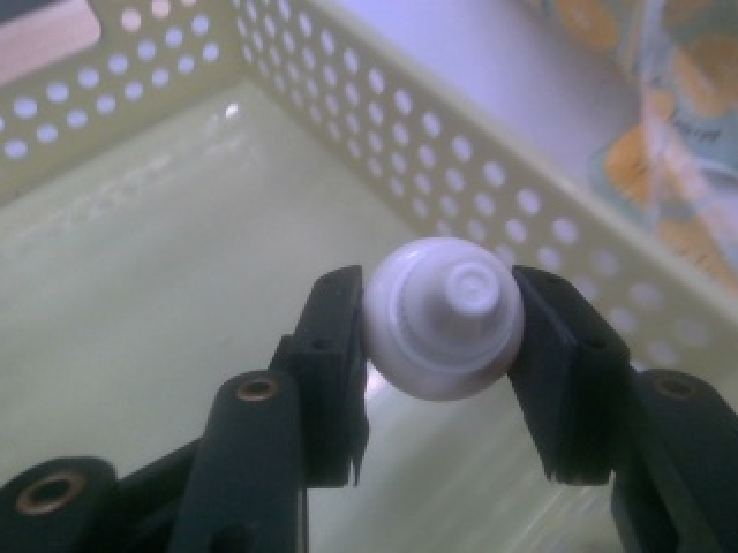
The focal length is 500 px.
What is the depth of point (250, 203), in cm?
24.5
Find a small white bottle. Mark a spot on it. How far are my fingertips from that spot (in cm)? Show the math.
Where the fingertips would meet: pixel (432, 310), depth ≈ 11.4 cm
Small white bottle: pixel (443, 319), depth ≈ 8.0 cm
Forward = object depth − fingertip depth = 8.0 − 11.4 = -3.4 cm
Right of the fingertips ≈ -0.1 cm
Down from the fingertips ≈ -0.1 cm
Distance = √(forward² + right² + down²) = √((-3.4)² + (-0.1)² + (-0.1)²) = 3.4 cm
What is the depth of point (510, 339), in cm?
8.2
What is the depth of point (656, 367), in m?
0.158
